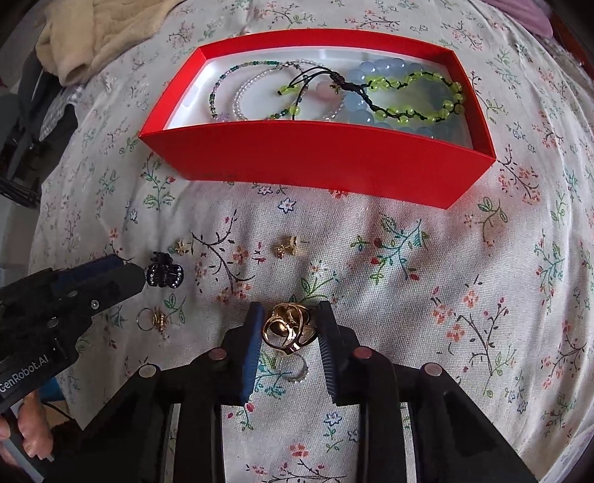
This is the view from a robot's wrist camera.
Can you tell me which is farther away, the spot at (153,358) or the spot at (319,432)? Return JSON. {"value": "spot at (153,358)"}
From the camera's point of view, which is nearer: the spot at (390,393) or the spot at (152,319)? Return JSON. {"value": "spot at (390,393)"}
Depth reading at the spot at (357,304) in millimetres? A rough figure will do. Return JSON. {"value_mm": 116}
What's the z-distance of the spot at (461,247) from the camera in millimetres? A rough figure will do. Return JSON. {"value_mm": 109}
